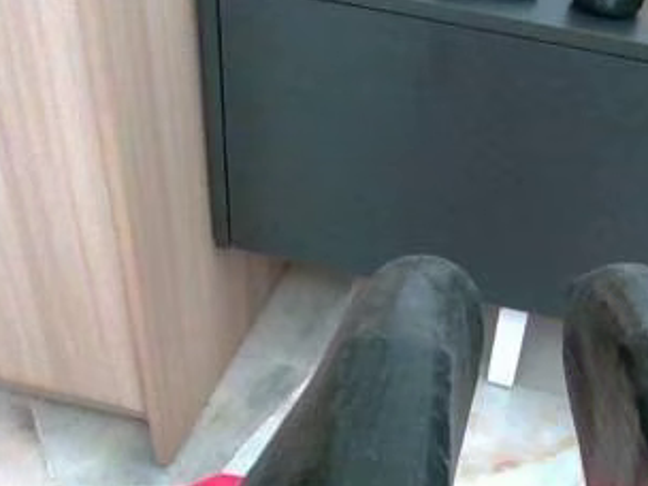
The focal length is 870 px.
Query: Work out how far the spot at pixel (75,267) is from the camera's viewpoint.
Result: Depth: 0.937 meters.
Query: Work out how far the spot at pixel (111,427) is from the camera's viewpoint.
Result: Depth: 1.147 meters.
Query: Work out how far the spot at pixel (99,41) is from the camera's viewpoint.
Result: Depth: 0.771 meters.
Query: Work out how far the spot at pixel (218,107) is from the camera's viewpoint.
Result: Depth: 0.969 meters.
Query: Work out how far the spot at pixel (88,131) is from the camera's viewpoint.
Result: Depth: 0.827 meters.
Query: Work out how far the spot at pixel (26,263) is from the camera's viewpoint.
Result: Depth: 0.956 meters.
